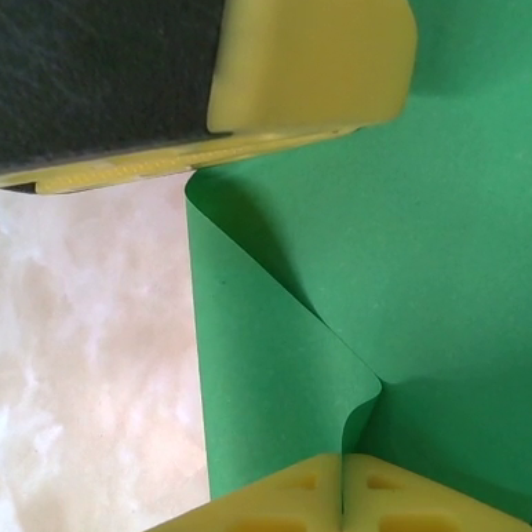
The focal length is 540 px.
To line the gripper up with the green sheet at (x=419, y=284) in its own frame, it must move 30 mm up.
